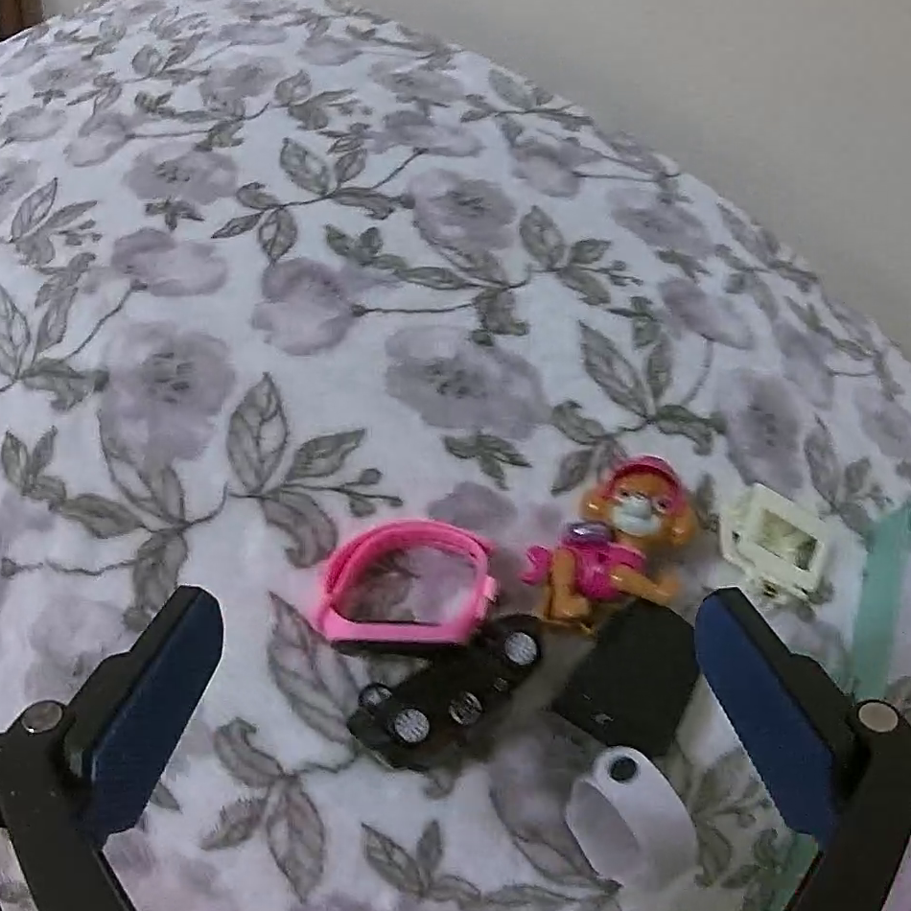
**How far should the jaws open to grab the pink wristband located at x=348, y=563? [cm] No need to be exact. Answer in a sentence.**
The real-world width of the pink wristband located at x=348, y=563 is close to 6cm.

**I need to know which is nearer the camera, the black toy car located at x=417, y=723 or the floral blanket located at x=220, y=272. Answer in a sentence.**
Between the black toy car located at x=417, y=723 and the floral blanket located at x=220, y=272, the one that comes first in depth is the black toy car.

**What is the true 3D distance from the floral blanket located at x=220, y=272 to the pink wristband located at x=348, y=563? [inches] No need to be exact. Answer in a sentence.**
The 3D distance between the floral blanket located at x=220, y=272 and the pink wristband located at x=348, y=563 comes to 6in.

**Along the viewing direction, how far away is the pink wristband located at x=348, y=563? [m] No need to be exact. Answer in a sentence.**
The pink wristband located at x=348, y=563 lies at roughly 0.20m from the camera.

